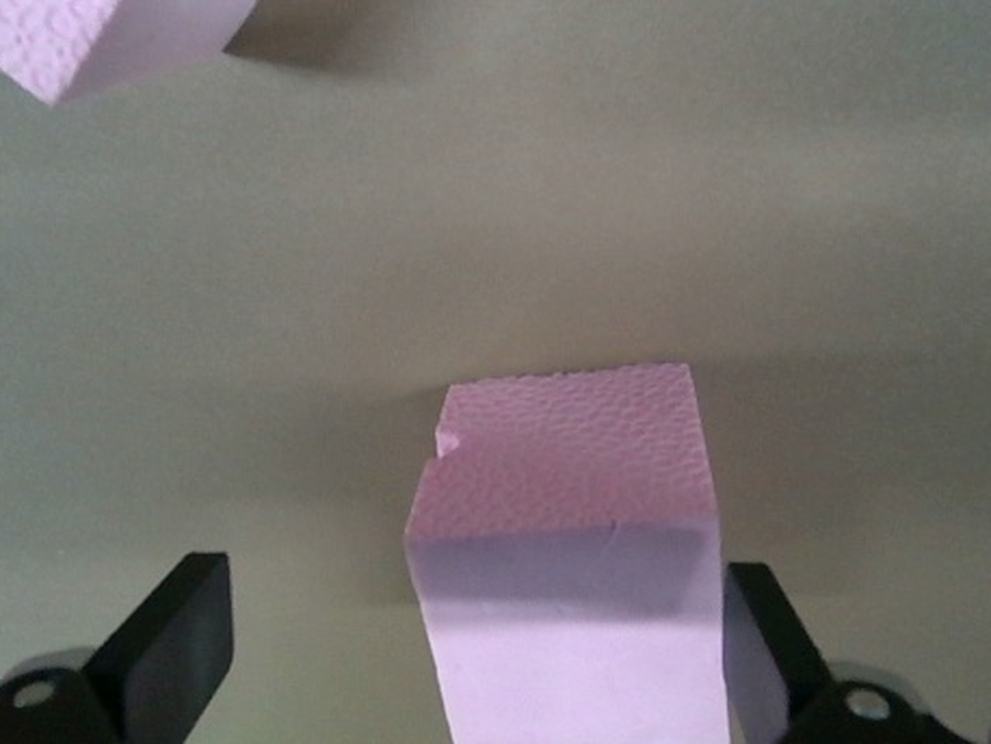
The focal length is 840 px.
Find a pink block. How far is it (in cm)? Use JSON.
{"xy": [563, 530], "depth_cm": 14.8}
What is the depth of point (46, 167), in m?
0.20
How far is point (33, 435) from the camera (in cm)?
22.7
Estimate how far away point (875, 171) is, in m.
0.18
